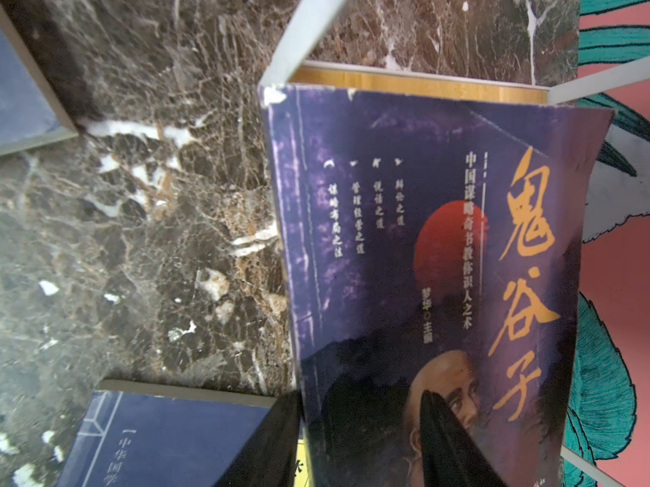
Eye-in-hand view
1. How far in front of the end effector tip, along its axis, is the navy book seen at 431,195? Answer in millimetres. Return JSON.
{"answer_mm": 29}
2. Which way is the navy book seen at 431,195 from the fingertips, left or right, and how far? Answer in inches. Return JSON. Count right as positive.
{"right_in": 1.0}
